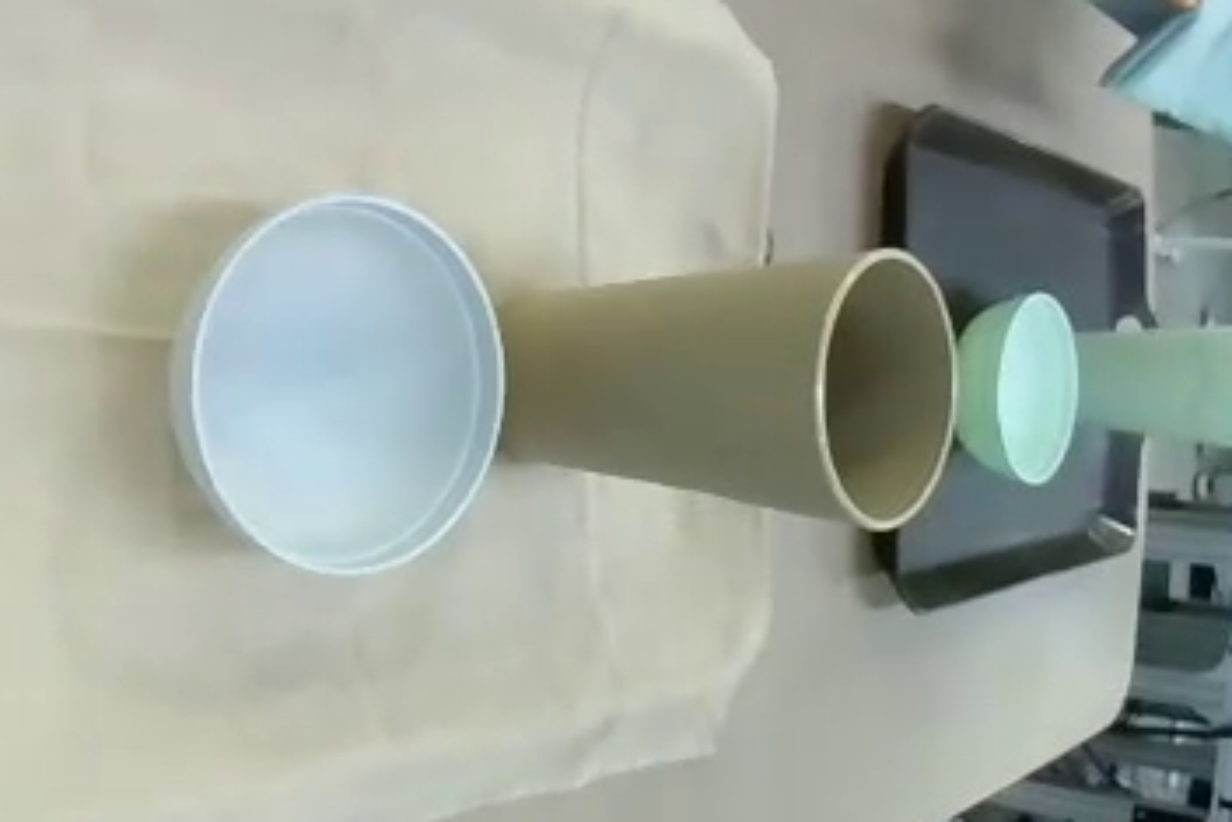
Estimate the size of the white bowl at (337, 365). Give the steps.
True size: about 12.1 cm
Edge pixels: (337, 197), (337, 575)
Size in pixels = 575 - 197 = 378 px
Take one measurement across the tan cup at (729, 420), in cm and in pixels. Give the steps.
True size: about 7.1 cm
Edge pixels: (726, 275), (732, 499)
Size in pixels = sqrt((732 - 726)^2 + (499 - 275)^2) = 224 px
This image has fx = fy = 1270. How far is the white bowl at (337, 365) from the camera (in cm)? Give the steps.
Depth = focal length * true size / size in pixels = 1270 * 12.1 / 378 = 40.7 cm
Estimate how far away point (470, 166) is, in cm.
47.7
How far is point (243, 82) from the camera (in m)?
0.390
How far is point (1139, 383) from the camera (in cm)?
73.9
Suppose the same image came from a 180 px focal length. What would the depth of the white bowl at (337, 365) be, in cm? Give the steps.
Depth = focal length * true size / size in pixels = 180 * 12.1 / 378 = 5.8 cm
